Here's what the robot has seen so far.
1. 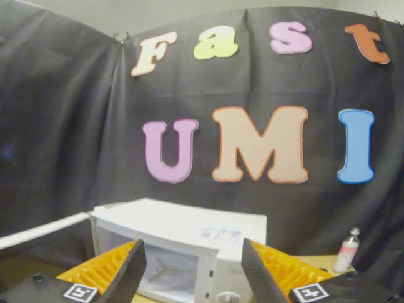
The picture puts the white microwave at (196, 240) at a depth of 340 mm.
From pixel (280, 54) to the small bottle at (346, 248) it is 846 mm.
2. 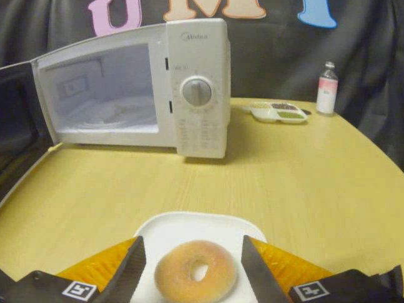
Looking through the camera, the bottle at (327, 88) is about 485 mm away.
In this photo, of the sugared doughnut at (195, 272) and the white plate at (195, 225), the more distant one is the white plate.
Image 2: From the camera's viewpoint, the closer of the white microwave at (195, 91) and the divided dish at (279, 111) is the white microwave.
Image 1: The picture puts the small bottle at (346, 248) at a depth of 445 mm.
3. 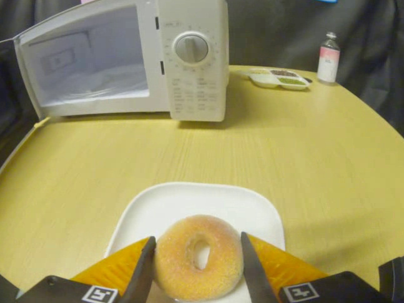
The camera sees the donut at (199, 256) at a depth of 124 mm.
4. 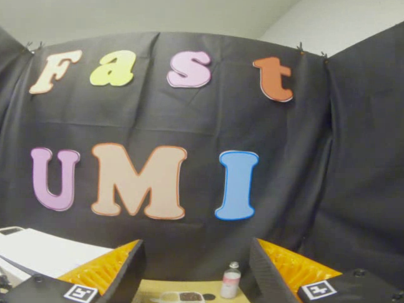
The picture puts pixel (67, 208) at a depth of 630 mm.
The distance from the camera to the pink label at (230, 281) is 548 mm.
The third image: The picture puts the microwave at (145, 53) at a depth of 256 mm.
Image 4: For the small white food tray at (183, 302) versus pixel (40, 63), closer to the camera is the small white food tray at (183, 302).
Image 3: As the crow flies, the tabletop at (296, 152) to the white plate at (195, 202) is 151 mm.
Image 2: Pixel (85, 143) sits 365 mm from the camera.
